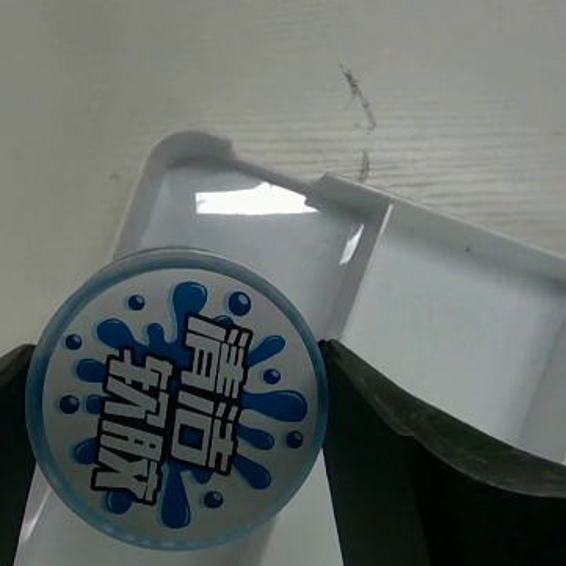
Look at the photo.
If a printed copy of the photo were rotated by 180 degrees once, where would the blue-and-white lid be, right or left? Right.
Should a person facing the camera turn right to look at the blue-and-white lid? Yes.
